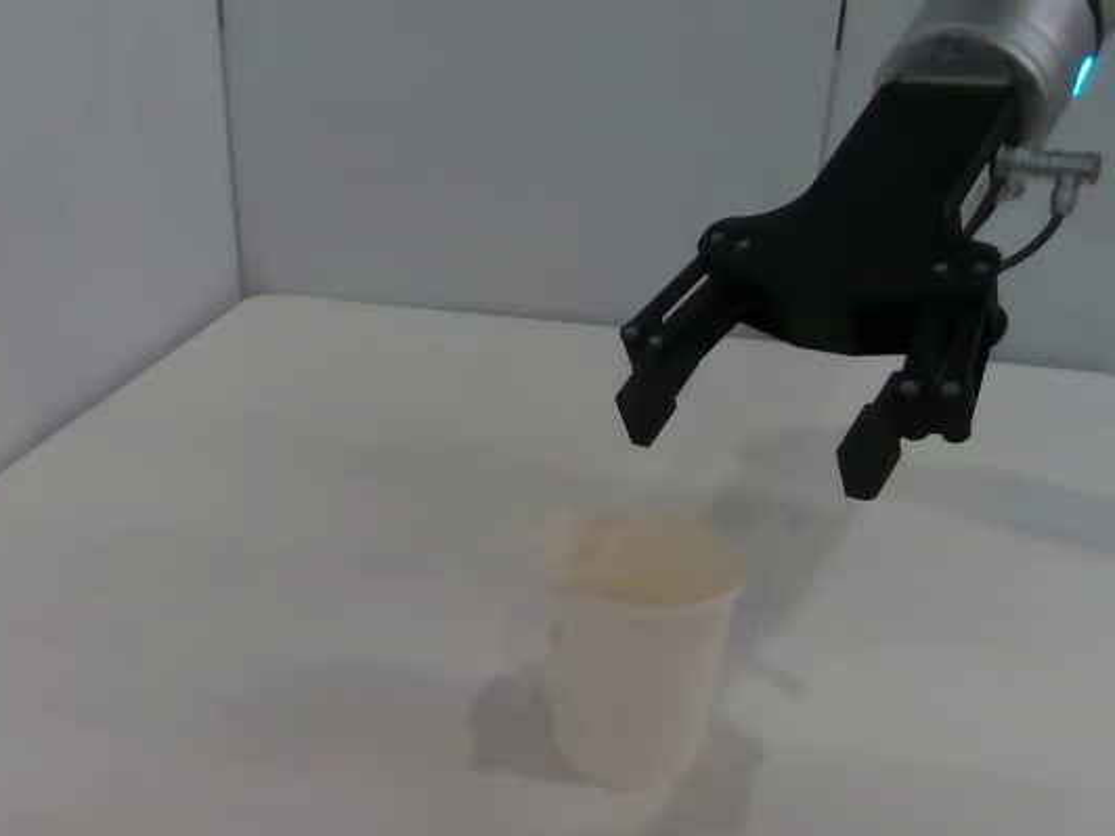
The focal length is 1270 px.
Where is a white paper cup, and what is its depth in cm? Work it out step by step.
Location: (638, 661)
Endpoints: (633, 791), (649, 513)
Apparent size = √((649 − 633)² + (791 − 513)²) = 278 px
True size ≈ 10.1 cm
Depth = focal length × true size ÷ apparent size = 1270 × 10.1 ÷ 278 = 46.1 cm
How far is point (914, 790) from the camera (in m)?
0.459
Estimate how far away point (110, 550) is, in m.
0.605
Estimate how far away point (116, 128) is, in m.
0.739
